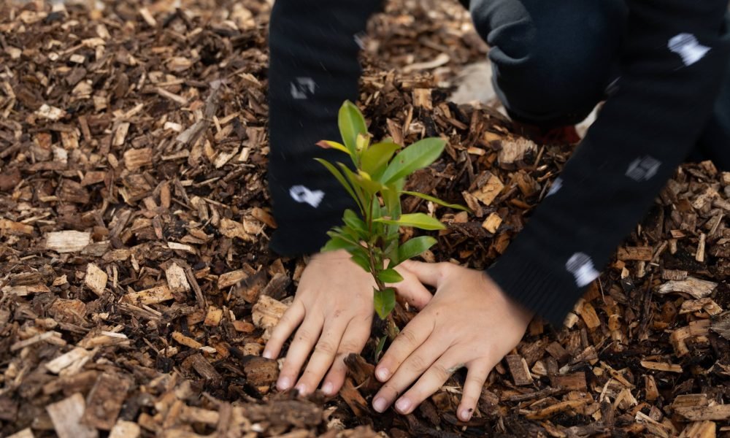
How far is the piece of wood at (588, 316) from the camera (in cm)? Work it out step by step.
Opposite edges: (580, 301), (597, 327)
Physical size ≈ 2.7 cm
Size in the image = √((597 − 580)² + (327 − 301)²) = 31 px
Focal length ≈ 1040 px
Distance from the camera = focal length × physical size ÷ size in the image = 1040 × 2.7 ÷ 31 = 90.6 cm
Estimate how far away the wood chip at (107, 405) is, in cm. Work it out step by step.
Opposite edges: (116, 373), (94, 427)
Physical size ≈ 4.1 cm
Size in the image = √((116 − 94)² + (427 − 373)²) = 58 px
Distance from the camera = focal length × physical size ÷ size in the image = 1040 × 4.1 ÷ 58 = 73.5 cm
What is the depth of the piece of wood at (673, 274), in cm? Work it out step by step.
Opposite edges: (661, 274), (687, 274)
Physical size ≈ 2.3 cm
Size in the image = 687 − 661 = 26 px
Distance from the camera = focal length × physical size ÷ size in the image = 1040 × 2.3 ÷ 26 = 92.0 cm
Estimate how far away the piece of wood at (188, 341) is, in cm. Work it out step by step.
Opposite edges: (171, 334), (200, 348)
Physical size ≈ 2.6 cm
Size in the image = √((200 − 171)² + (348 − 334)²) = 32 px
Distance from the camera = focal length × physical size ÷ size in the image = 1040 × 2.6 ÷ 32 = 84.5 cm
